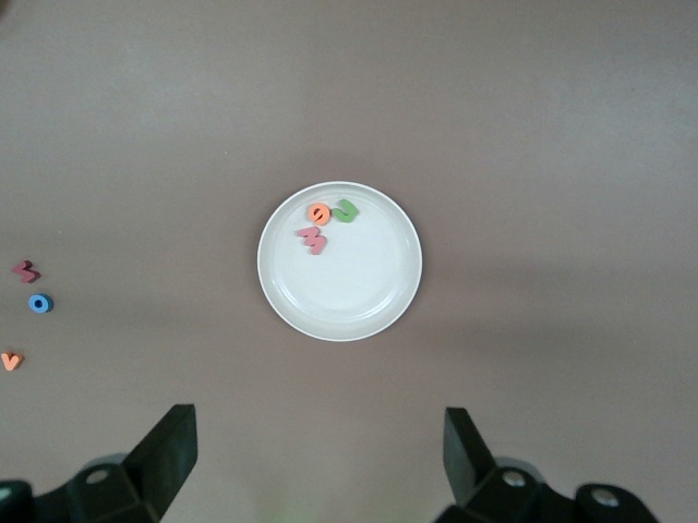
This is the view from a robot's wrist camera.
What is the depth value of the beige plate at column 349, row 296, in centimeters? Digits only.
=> 54.2
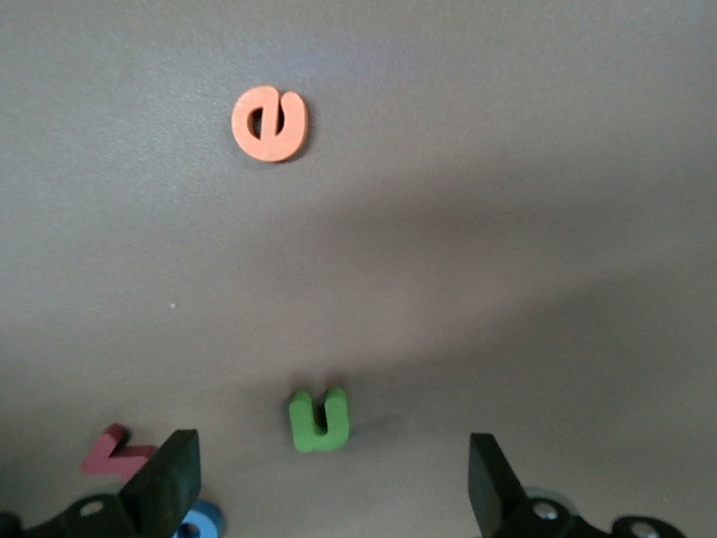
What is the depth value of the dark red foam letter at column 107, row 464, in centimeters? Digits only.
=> 18.9
